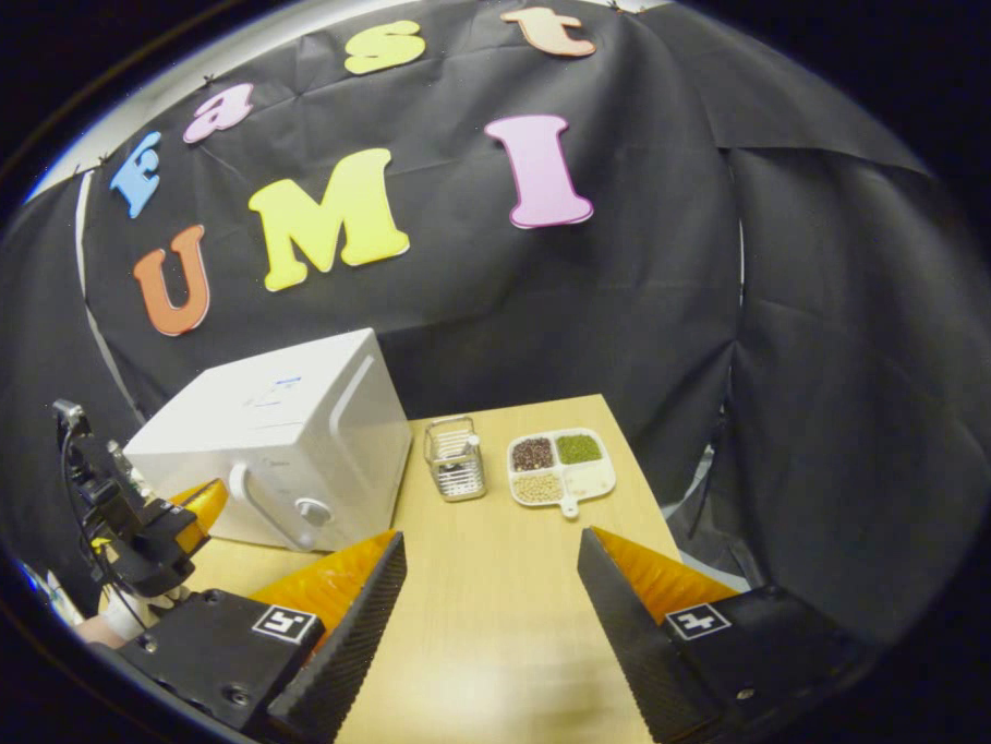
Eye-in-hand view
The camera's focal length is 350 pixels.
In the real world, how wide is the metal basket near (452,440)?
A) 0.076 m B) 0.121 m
A

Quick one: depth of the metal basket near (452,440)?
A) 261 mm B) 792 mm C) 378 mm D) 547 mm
D

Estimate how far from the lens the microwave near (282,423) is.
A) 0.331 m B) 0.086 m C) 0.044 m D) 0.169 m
A

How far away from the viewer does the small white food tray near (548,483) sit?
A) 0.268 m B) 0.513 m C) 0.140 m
B

